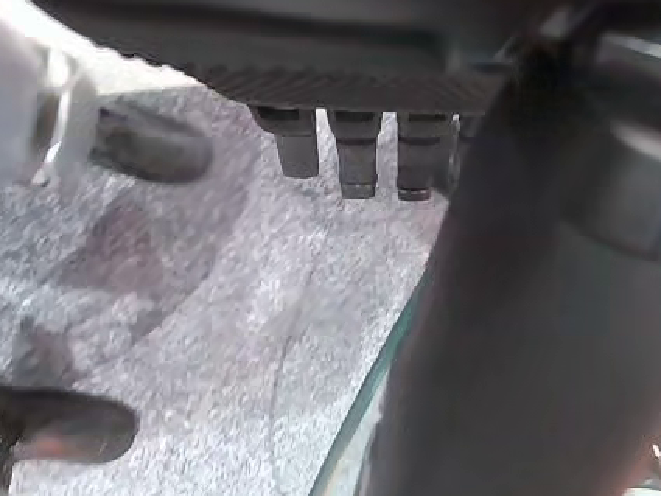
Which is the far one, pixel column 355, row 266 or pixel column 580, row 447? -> Pixel column 355, row 266
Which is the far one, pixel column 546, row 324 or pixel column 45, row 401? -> Pixel column 45, row 401
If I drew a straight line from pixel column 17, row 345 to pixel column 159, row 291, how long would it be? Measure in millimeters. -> 142 mm
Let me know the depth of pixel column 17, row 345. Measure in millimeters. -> 531 mm
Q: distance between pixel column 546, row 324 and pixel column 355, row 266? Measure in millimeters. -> 548 mm
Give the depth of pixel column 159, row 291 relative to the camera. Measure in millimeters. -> 557 mm
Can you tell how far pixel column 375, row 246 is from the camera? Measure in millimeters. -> 614 mm
